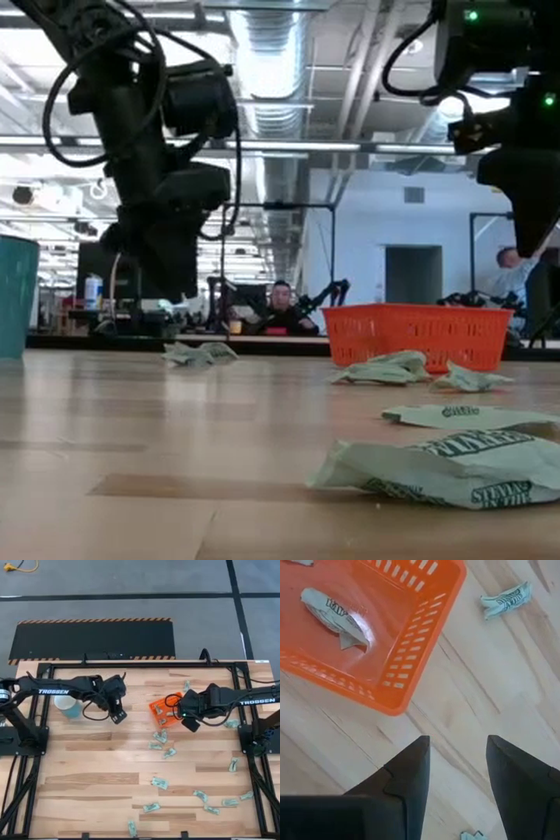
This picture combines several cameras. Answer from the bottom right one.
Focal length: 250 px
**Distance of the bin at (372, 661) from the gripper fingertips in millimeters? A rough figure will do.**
Roughly 122 millimeters.

